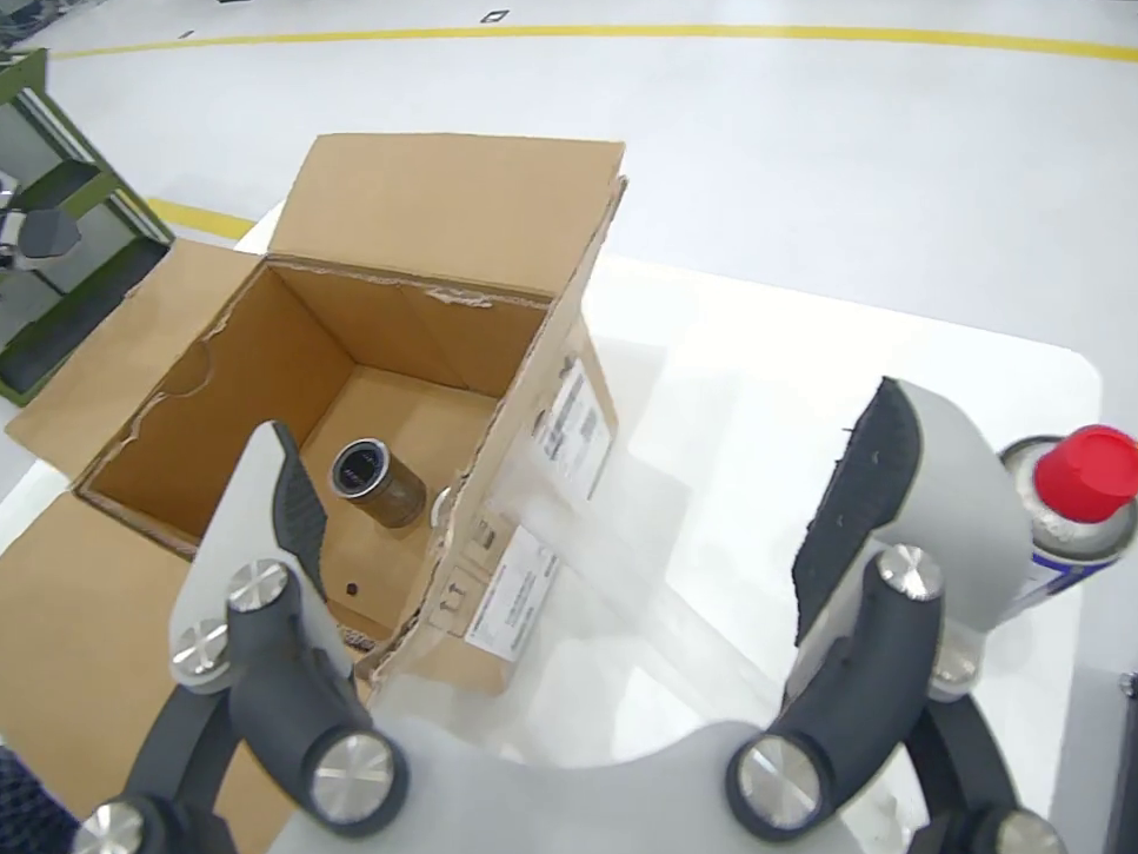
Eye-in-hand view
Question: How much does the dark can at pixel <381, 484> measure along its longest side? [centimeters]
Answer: 8.2 cm

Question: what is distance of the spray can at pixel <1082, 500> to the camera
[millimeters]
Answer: 215 mm

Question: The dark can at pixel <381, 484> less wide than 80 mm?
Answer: Yes

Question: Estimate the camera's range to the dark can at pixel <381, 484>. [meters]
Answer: 0.426 m

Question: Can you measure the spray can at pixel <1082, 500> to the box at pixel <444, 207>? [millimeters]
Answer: 411 mm

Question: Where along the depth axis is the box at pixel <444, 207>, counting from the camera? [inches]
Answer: 16.3 in

